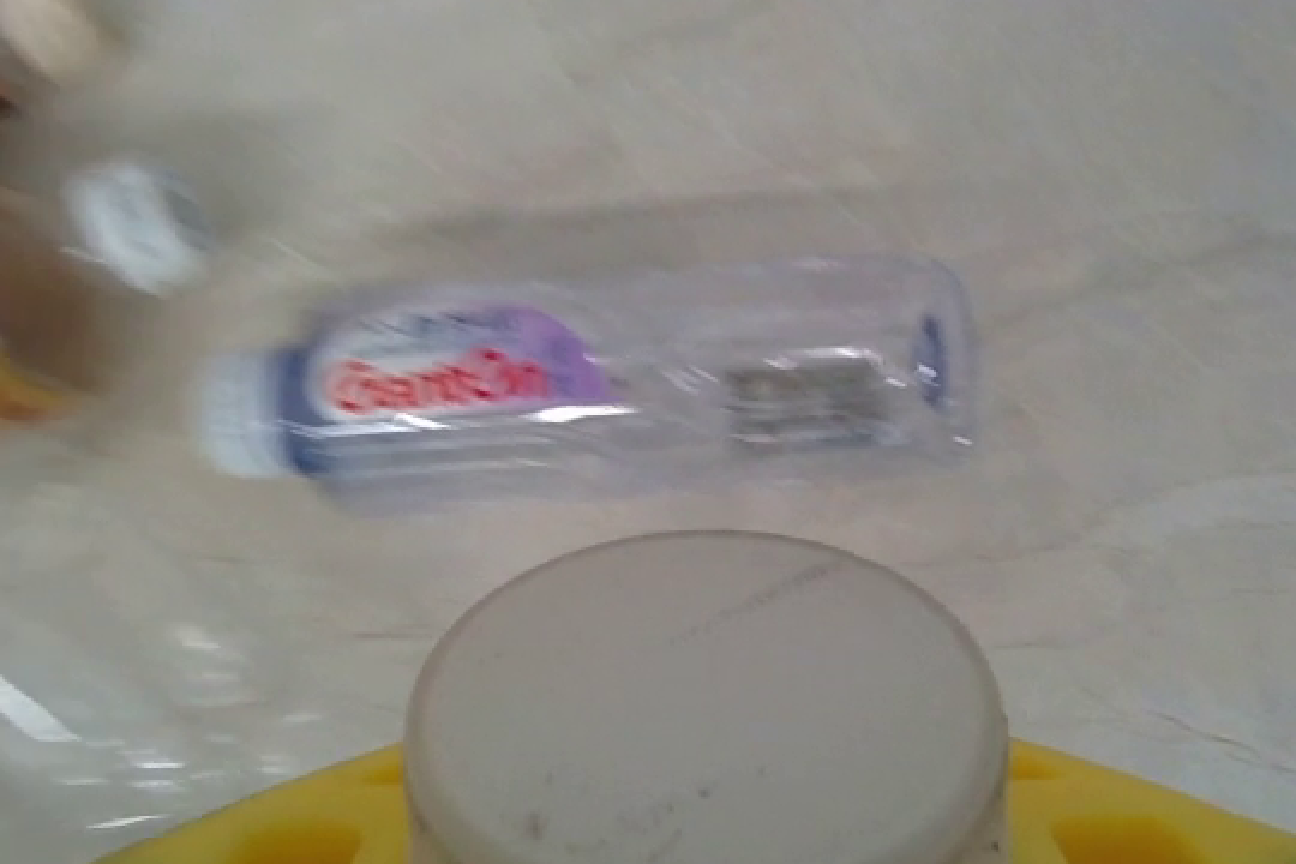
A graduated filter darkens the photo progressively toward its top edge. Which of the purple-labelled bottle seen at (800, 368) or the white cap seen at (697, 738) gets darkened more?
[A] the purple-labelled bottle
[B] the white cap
A

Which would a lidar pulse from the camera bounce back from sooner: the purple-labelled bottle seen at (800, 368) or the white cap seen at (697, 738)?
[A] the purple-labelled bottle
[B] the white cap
B

